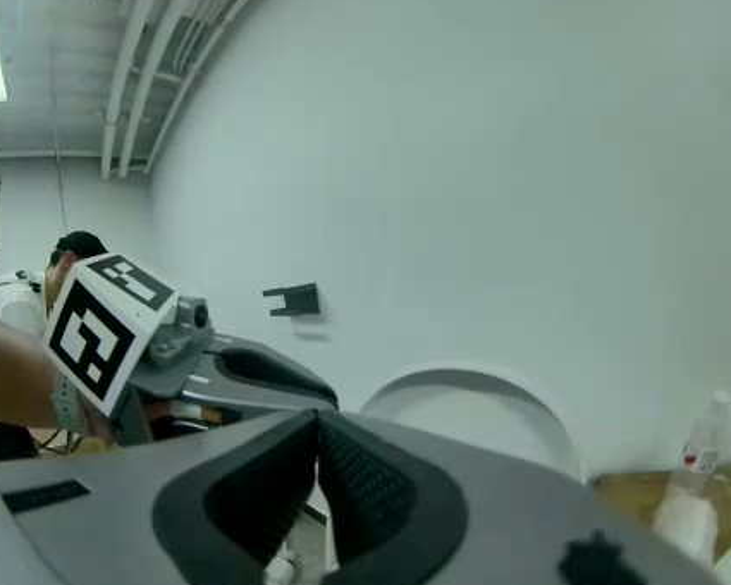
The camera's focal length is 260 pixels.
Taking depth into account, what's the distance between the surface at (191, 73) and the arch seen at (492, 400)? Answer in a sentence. A straight line from the surface at (191, 73) to the arch seen at (492, 400) would be 1981 mm long.
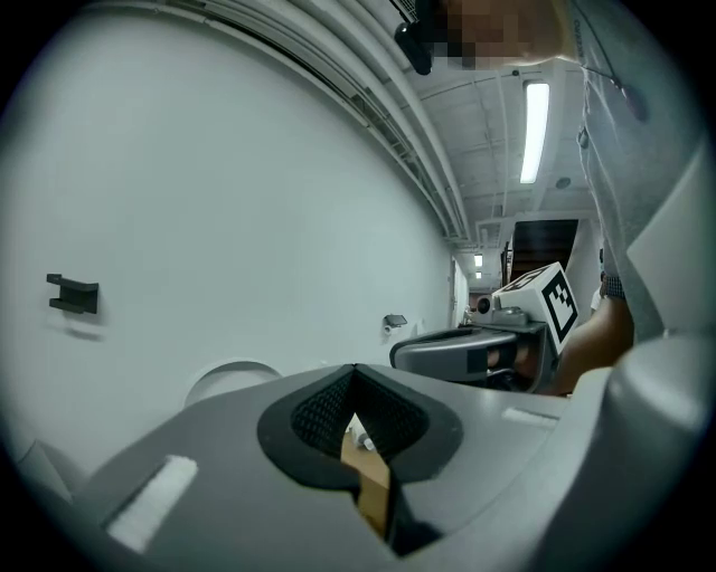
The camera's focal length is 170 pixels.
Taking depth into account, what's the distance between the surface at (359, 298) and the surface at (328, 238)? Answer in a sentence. A straight line from the surface at (359, 298) to the surface at (328, 238) would be 444 mm long.
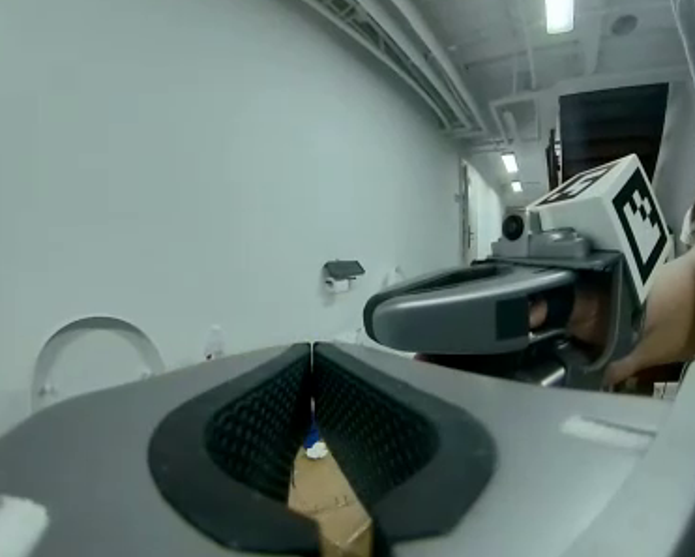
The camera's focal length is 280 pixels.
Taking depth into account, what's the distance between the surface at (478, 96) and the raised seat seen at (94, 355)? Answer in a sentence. A straight line from the surface at (478, 96) to the raised seat seen at (94, 355) would be 3624 mm long.
